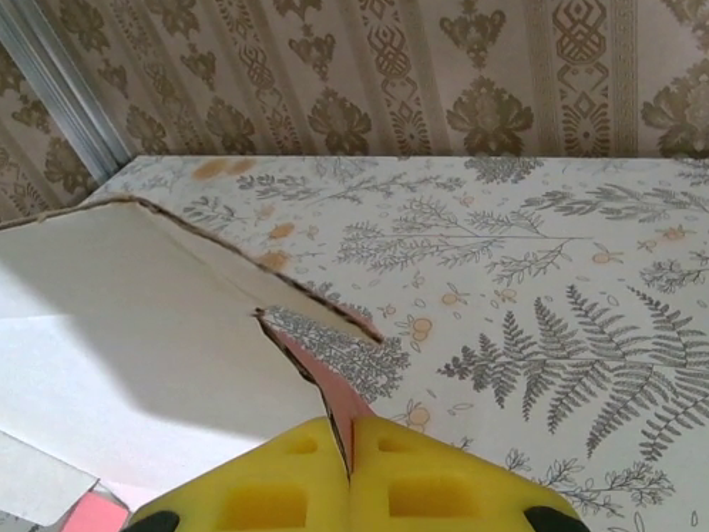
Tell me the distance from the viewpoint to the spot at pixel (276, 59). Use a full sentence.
The photo places the spot at pixel (276, 59) at a depth of 0.487 m.
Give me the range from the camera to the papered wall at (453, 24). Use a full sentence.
The papered wall at (453, 24) sits 0.390 m from the camera.
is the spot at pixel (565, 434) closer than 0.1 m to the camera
no
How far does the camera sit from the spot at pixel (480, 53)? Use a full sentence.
In camera coordinates, the spot at pixel (480, 53) has a depth of 0.395 m.
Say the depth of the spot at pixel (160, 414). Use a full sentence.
From the viewpoint of this photo, the spot at pixel (160, 414) is 0.144 m away.
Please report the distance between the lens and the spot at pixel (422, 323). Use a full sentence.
The spot at pixel (422, 323) sits 0.326 m from the camera.
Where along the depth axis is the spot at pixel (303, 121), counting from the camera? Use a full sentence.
From where the picture was taken, the spot at pixel (303, 121) is about 0.525 m away.
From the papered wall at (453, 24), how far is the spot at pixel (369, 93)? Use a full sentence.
The distance of the papered wall at (453, 24) from the spot at pixel (369, 93) is about 0.099 m.
